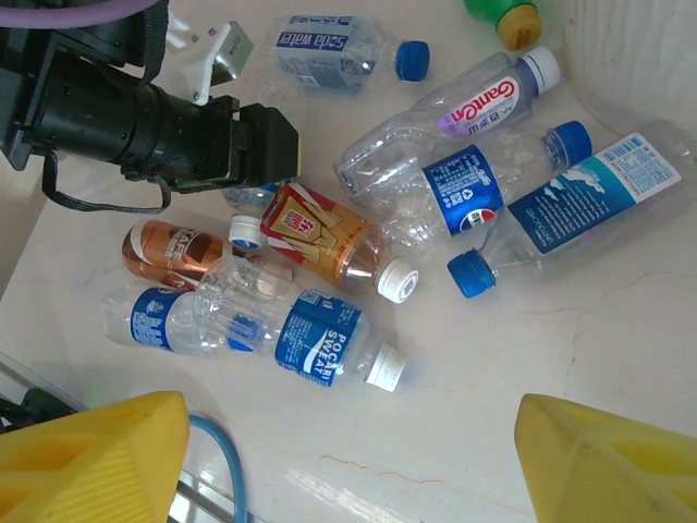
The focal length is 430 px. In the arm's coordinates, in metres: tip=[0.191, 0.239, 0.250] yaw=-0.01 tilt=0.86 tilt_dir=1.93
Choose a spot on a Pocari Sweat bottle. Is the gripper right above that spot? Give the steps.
Pocari Sweat bottle: at (316, 338)
Where the gripper would land: (478, 408)
Gap right in the image ≈ -0.096 m
Gap up in the image ≈ 0.045 m
Image right, in the arm's axes = (cos(yaw), sin(yaw)) = (cos(-0.01), sin(-0.01)) = (1.000, -0.010)
Image up, in the arm's axes = (-sin(yaw), cos(yaw)) = (0.010, 1.000)
Move = gap right · image right + gap up · image up = -0.096 · (1.000, -0.010) + 0.045 · (0.010, 1.000) = (-0.096, 0.046) m
New position = tip + move = (0.191, 0.239) + (-0.096, 0.046) = (0.095, 0.285) m
Distance to move = √((-0.096)² + 0.046²) = 0.106 m
Lined up (within 0.02 m)? 0.106 ≥ 0.02, so no
